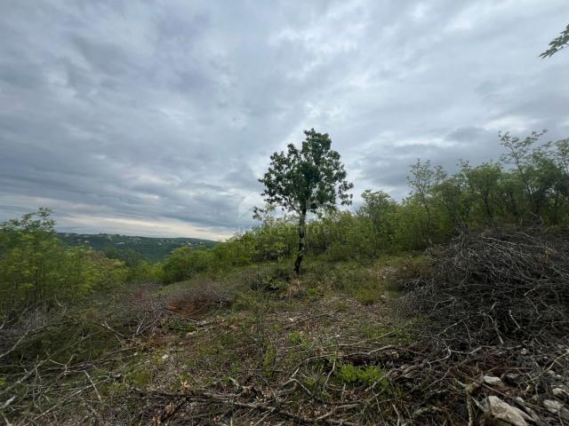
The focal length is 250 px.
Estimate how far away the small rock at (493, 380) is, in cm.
231.6
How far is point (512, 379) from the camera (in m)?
2.379
